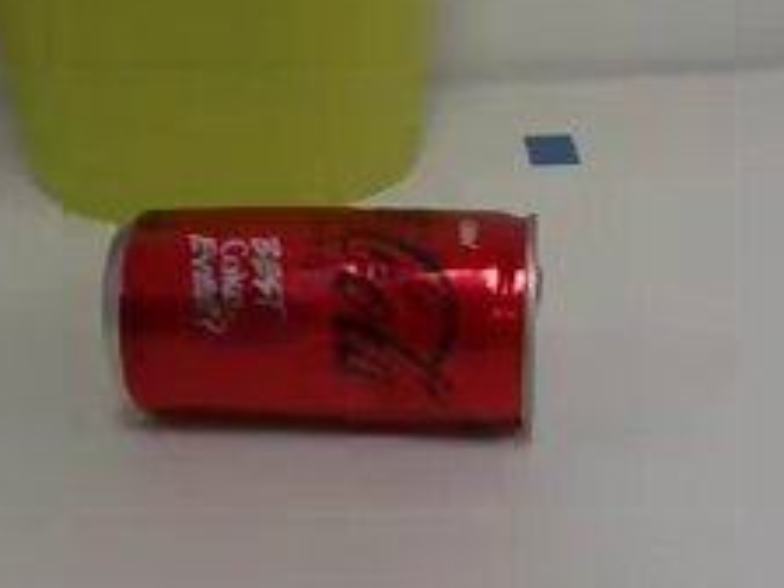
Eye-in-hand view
Roughly how long would you say the red can is? Answer in m. 0.10m
Estimate the red can's real width, not how big it looks in the image. Answer in m. 0.05m
Looking at this photo, what's the depth of the red can? Answer in m. 0.33m
